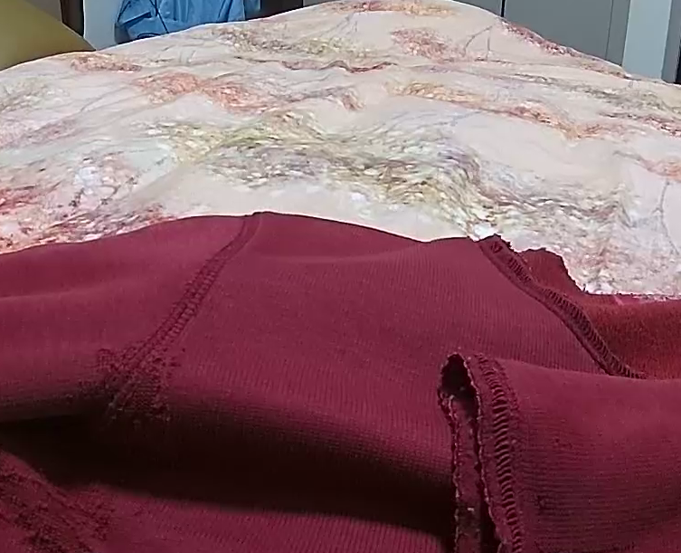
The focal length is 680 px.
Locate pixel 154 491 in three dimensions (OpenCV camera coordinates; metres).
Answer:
(-0.045, 0.050, 0.151)

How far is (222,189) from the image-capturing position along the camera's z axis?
35.4cm

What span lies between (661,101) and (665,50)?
1713mm

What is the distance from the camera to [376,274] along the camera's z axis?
0.216m

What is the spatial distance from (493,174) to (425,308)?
26.0cm

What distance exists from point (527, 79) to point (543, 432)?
902 millimetres

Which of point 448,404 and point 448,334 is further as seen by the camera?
point 448,334

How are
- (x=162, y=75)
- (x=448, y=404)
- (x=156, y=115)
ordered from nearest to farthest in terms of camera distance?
(x=448, y=404)
(x=156, y=115)
(x=162, y=75)

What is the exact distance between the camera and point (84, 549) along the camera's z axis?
0.134 m

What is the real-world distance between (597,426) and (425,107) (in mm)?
518

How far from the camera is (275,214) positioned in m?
0.262

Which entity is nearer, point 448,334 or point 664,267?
point 448,334

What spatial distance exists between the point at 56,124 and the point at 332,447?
48.2 cm

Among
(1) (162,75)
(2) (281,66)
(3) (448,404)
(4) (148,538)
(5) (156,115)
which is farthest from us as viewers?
(2) (281,66)

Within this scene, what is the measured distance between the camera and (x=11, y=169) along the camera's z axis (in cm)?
41.7

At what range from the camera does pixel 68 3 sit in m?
1.764

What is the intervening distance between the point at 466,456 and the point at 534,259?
143 millimetres

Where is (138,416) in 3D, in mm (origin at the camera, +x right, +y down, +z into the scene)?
(-49, 33, 155)

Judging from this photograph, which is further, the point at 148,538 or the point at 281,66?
the point at 281,66

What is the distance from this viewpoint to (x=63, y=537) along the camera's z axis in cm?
13.6

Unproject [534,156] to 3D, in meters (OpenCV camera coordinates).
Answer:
(0.145, -0.095, 0.494)

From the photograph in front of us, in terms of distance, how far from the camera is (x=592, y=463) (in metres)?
0.145

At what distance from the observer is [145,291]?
0.185 m
